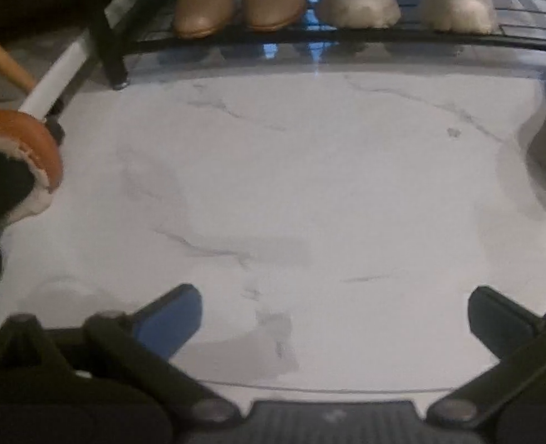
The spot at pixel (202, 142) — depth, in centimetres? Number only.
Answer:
41.3
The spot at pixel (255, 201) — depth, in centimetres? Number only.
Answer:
36.0
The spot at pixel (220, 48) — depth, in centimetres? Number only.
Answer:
51.7
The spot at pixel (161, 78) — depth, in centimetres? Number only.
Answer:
49.5
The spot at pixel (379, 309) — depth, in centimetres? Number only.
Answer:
28.7
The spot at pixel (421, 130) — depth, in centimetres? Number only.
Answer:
38.4
